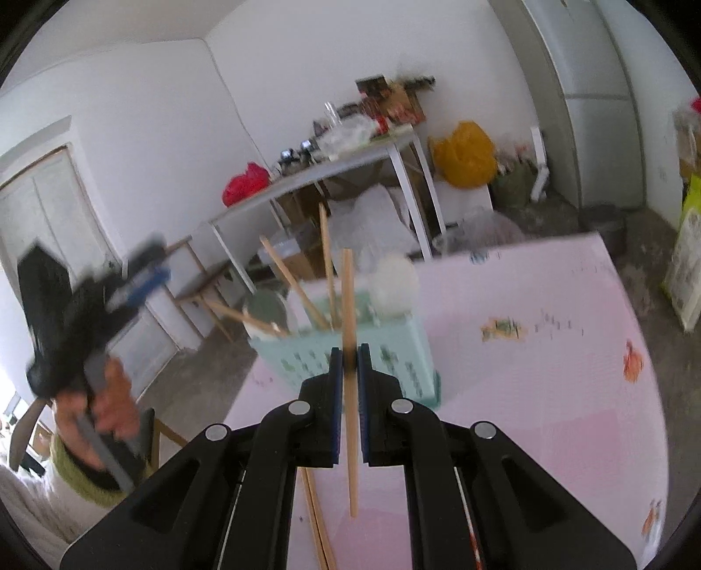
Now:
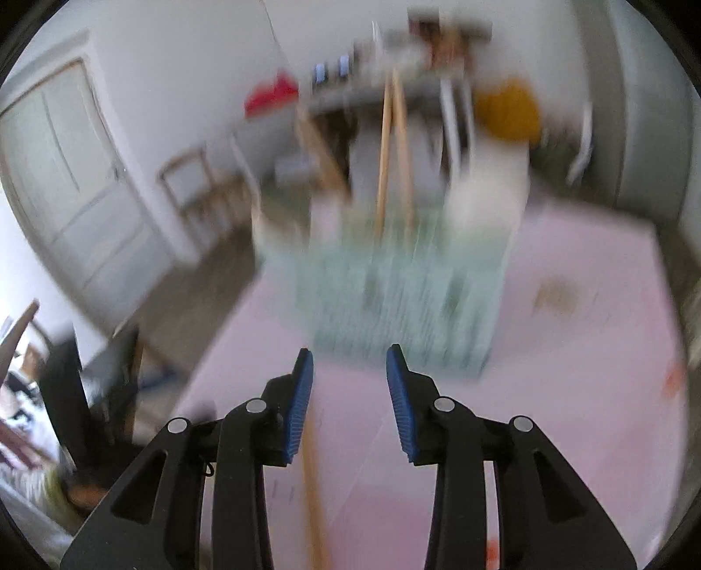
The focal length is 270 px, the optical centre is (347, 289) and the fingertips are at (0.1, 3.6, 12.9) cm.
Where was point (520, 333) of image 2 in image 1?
[471, 364]
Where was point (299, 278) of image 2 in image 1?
[284, 354]
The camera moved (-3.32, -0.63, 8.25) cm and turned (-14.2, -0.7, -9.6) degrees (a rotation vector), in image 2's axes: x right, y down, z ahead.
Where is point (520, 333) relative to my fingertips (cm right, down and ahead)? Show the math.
Match in image 1: (471, 364)
Lens distortion: too large to triangulate
Depth ~ 24.1 cm
Right of the camera ~ 18.4 cm
Down from the camera ~ 4.6 cm
From the fingertips = (right, down, depth) - fingertips = (18.4, 4.6, 24.1) - (0.1, 3.6, 12.9) = (18.3, 1.0, 11.2) cm
Would closing now pinch that exact spot? no
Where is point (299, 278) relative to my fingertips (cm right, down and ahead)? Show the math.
Match in image 1: (284, 354)
Lens distortion: too large to triangulate
Depth ~ 21.2 cm
Right of the camera = (x - centre x) * depth / focal length = (299 - 347) * 21.2 / 270 = -3.8 cm
Down from the camera = (y - centre y) * depth / focal length = (278 - 289) * 21.2 / 270 = -0.9 cm
From the fingertips = (right, down, depth) - fingertips = (-3.8, -0.9, 21.2) - (0.1, 3.6, 12.9) = (-3.9, -4.5, 8.3) cm
Would closing now pinch that exact spot? no
